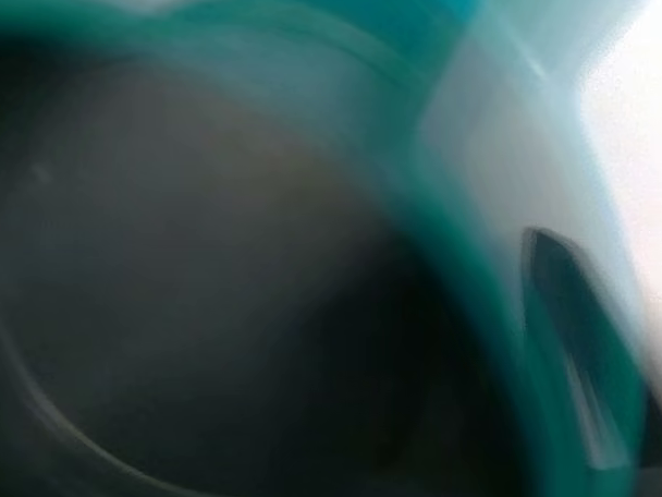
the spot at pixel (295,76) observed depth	0.10 meters
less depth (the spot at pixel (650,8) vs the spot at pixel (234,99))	the spot at pixel (234,99)
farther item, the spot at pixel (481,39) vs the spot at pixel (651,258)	the spot at pixel (651,258)
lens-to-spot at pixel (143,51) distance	0.10 meters
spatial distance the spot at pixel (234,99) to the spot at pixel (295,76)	0.01 meters
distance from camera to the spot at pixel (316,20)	0.10 meters
